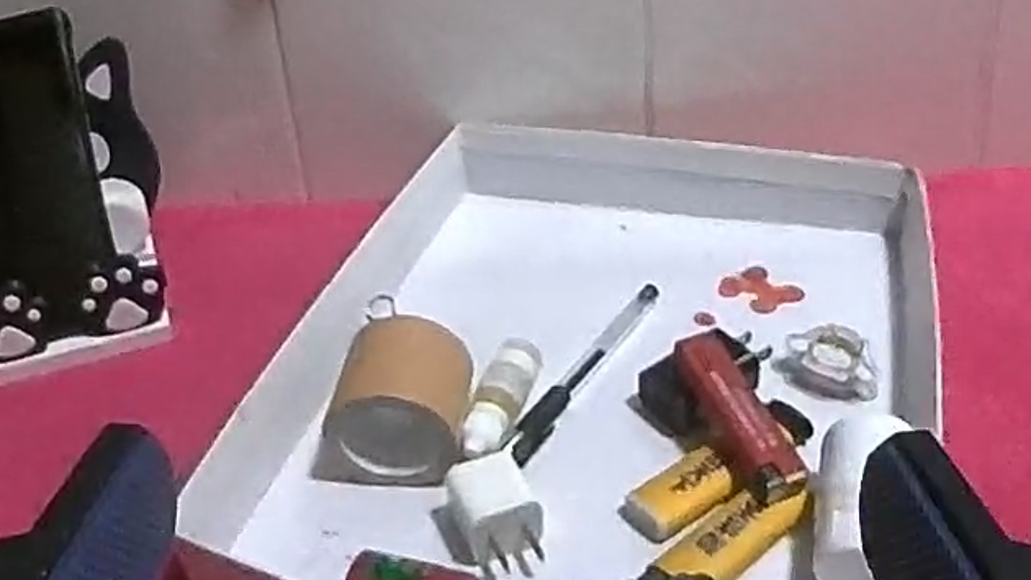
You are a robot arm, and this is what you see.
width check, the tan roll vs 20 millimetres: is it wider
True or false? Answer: true
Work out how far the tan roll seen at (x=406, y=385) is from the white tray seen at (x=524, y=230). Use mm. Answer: 184 millimetres
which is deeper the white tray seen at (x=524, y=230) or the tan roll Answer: the white tray
